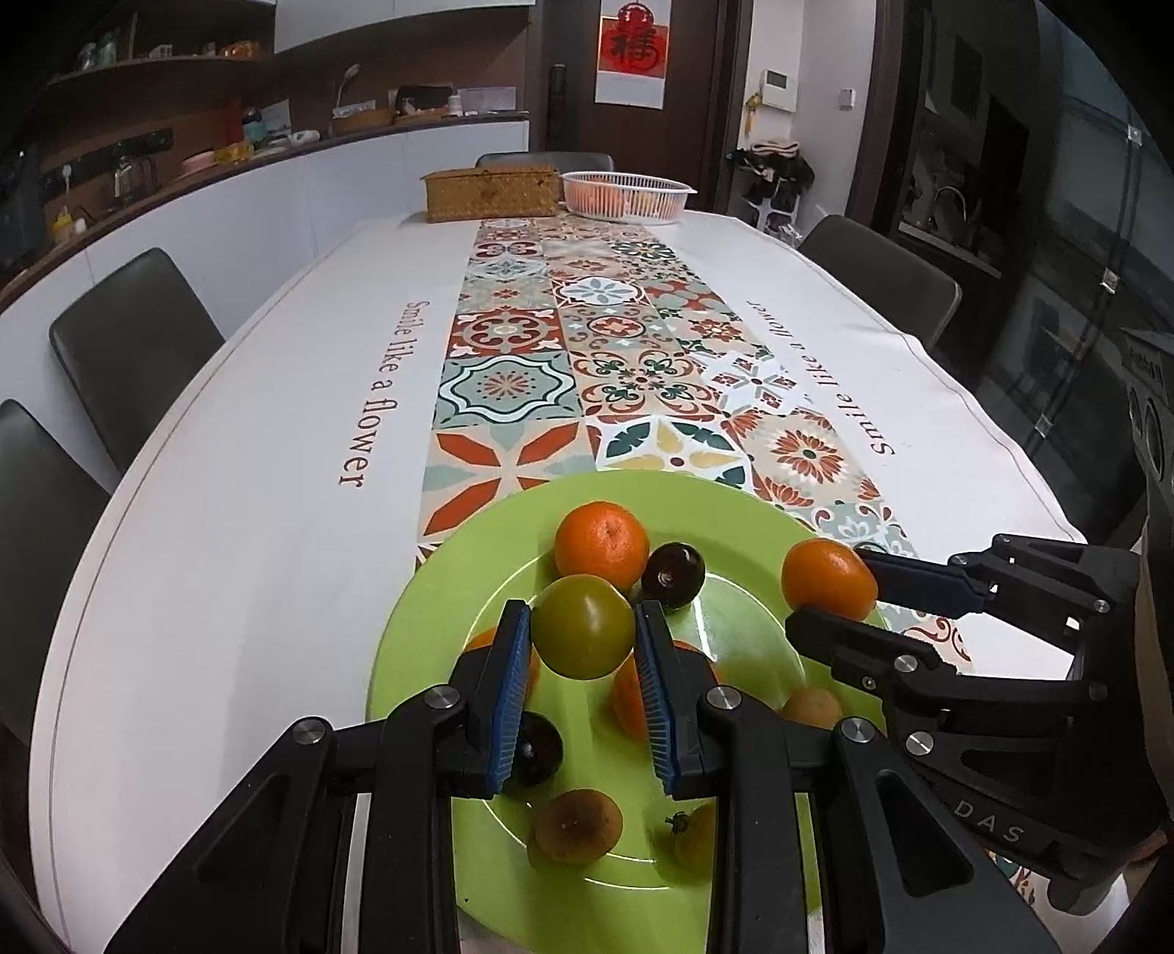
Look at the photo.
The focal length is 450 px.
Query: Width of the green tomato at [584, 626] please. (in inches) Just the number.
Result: 1.0
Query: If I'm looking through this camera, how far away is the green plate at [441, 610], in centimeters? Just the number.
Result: 17.1
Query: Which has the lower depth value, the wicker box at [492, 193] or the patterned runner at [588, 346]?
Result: patterned runner
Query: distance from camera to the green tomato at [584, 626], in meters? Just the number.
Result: 0.108
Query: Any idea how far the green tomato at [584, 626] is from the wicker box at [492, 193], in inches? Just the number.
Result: 32.9
